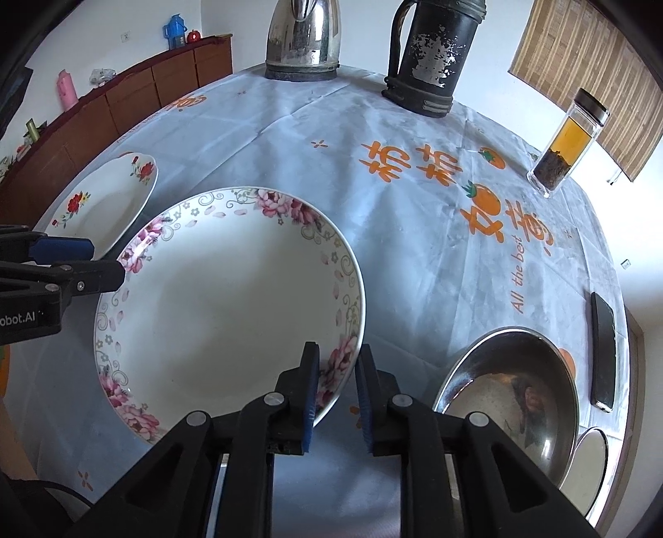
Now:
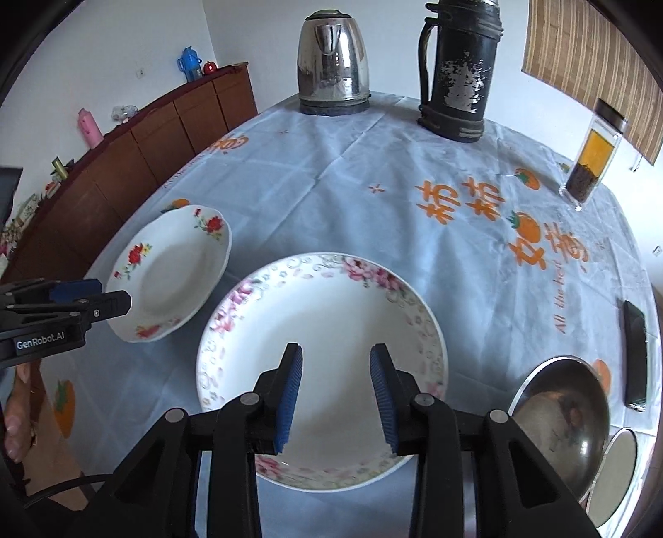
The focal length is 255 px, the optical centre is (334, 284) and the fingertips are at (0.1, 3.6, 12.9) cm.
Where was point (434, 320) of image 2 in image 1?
[353, 260]
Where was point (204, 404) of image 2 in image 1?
[98, 347]
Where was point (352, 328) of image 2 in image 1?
[260, 267]
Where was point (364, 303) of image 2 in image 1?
[276, 241]
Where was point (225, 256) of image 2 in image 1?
[146, 198]
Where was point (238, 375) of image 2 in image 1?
[139, 320]
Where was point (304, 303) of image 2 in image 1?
[214, 243]
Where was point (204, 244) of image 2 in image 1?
[135, 190]
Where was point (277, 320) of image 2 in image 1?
[185, 262]
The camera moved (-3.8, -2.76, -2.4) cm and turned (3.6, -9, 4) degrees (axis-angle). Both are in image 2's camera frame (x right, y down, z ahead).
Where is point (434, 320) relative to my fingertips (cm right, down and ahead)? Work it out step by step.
Same point in image 1: (353, 260)
Lens distortion: too large to triangulate
Depth by eye ~ 16.6 cm
Right of the camera ~ 6.9 cm
Down from the camera ~ 2.5 cm
From the fingertips = (right, down, depth) - fingertips = (6.9, 2.5, 16.6) - (0.1, 3.6, 12.9) = (6.8, -1.1, 3.7) cm
Would the fingertips close on that exact spot? no
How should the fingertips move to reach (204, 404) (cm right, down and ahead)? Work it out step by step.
Same point in image 1: (98, 347)
Lens distortion: too large to triangulate
Depth by eye ~ 14.7 cm
Right of the camera ~ -9.0 cm
Down from the camera ~ 8.4 cm
From the fingertips = (right, down, depth) - fingertips = (-9.0, 8.4, 14.7) - (0.1, 3.6, 12.9) = (-9.1, 4.8, 1.8) cm
Would the fingertips close on that exact spot? no
